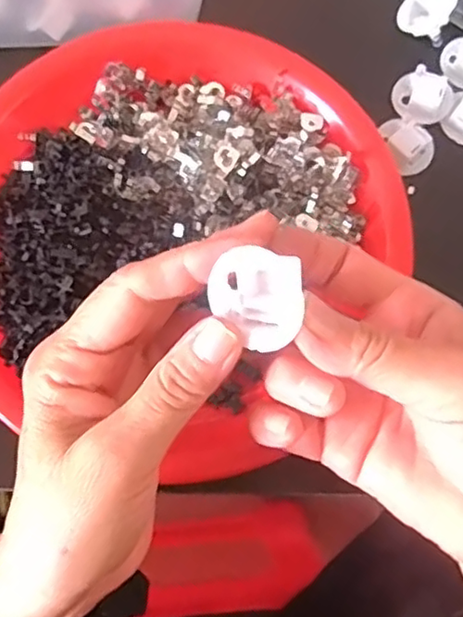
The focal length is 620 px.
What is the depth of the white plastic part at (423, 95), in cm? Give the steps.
Edges: (390, 97), (455, 96)
Real size ≈ 3.5 cm
Apparent size = √((455 - 390)² + (97 - 96)²) = 65 px
Depth = focal length · real size / apparent size = 620 · 3.5 / 65 = 33.4 cm
